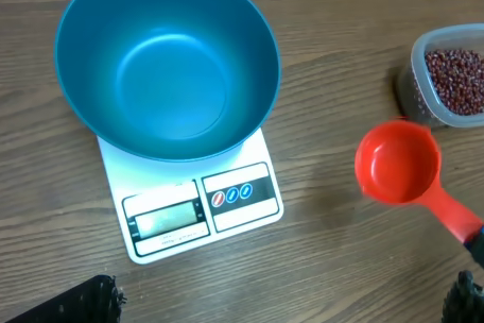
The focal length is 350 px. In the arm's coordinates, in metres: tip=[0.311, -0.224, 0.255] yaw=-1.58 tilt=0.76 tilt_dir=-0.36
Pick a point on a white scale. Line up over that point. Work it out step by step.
White scale: at (188, 204)
Spot straight below the gripper: (202, 269)
Offset right in the image: about -0.019 m
Offset up in the image: about 0.060 m
Image right, in the arm's axes = (cos(yaw), sin(yaw)) = (cos(-1.58), sin(-1.58)) = (-0.009, -1.000)
Image up, in the arm's axes = (-sin(yaw), cos(yaw)) = (1.000, -0.009)
Move = offset right * image right + offset up * image up = -0.019 * (-0.009, -1.000) + 0.060 * (1.000, -0.009) = (0.060, 0.018) m
Goal = tip + move = (0.311, -0.224) + (0.060, 0.018) = (0.371, -0.206) m
Distance to move = sqrt(0.060^2 + 0.018^2) = 0.063 m
Lined up to begin with (within 0.02 m)? 0.063 >= 0.02, so no
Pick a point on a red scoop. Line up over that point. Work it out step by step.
Red scoop: at (398, 158)
Spot straight below the gripper: (202, 269)
Offset right in the image: about 0.137 m
Offset up in the image: about 0.089 m
Image right, in the arm's axes = (cos(yaw), sin(yaw)) = (cos(-1.58), sin(-1.58)) = (-0.009, -1.000)
Image up, in the arm's axes = (-sin(yaw), cos(yaw)) = (1.000, -0.009)
Move = offset right * image right + offset up * image up = 0.137 * (-0.009, -1.000) + 0.089 * (1.000, -0.009) = (0.088, -0.138) m
Goal = tip + move = (0.311, -0.224) + (0.088, -0.138) = (0.399, -0.362) m
Distance to move = sqrt(0.088^2 + (-0.138)^2) = 0.164 m
Lined up to begin with (within 0.02 m)? 0.164 >= 0.02, so no
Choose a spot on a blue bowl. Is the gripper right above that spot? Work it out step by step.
Blue bowl: at (167, 54)
Spot straight below the gripper: (202, 269)
Offset right in the image: about -0.050 m
Offset up in the image: about 0.200 m
Image right, in the arm's axes = (cos(yaw), sin(yaw)) = (cos(-1.58), sin(-1.58)) = (-0.009, -1.000)
Image up, in the arm's axes = (-sin(yaw), cos(yaw)) = (1.000, -0.009)
Move = offset right * image right + offset up * image up = -0.050 * (-0.009, -1.000) + 0.200 * (1.000, -0.009) = (0.200, 0.048) m
Goal = tip + move = (0.311, -0.224) + (0.200, 0.048) = (0.511, -0.176) m
Distance to move = sqrt(0.200^2 + 0.048^2) = 0.206 m
Lined up (within 0.02 m)? 0.206 >= 0.02, so no
